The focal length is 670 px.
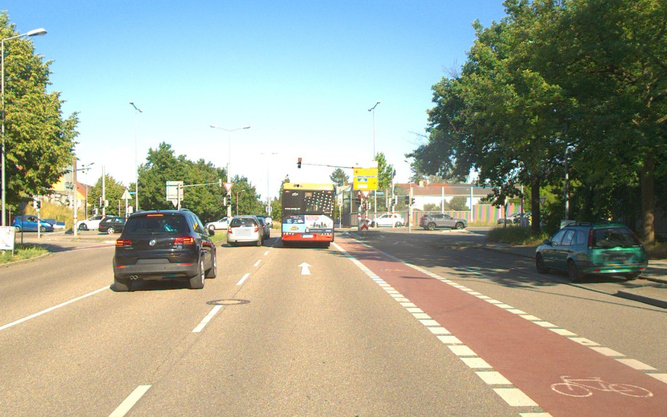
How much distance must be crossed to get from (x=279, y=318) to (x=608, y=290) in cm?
857

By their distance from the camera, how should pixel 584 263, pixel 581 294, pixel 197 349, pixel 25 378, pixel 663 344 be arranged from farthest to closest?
pixel 584 263 → pixel 581 294 → pixel 663 344 → pixel 197 349 → pixel 25 378

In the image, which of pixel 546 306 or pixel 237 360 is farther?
pixel 546 306

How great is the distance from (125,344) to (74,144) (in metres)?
23.6

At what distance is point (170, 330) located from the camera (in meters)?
9.30

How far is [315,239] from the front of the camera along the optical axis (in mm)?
32105

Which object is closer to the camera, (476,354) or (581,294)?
(476,354)

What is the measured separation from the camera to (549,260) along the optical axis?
62.5ft

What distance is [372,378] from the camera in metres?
6.58

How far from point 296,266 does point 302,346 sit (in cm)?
1302

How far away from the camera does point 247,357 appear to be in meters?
7.46

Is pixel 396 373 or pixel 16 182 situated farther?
pixel 16 182

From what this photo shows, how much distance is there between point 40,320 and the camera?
10.4m

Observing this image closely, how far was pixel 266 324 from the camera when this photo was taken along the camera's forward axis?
972 centimetres

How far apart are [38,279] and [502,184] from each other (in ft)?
95.4

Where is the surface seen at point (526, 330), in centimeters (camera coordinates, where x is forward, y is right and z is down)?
(944, 271, 163)

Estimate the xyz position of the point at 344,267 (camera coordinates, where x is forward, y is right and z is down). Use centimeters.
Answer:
(2119, 35, 177)

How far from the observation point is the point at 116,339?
8.70m

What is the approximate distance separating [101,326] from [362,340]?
3.90m

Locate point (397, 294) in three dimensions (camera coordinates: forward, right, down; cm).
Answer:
(1370, 131, 168)

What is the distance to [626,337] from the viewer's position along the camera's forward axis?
357 inches

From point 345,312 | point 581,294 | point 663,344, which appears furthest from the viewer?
point 581,294

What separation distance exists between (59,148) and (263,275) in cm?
1517
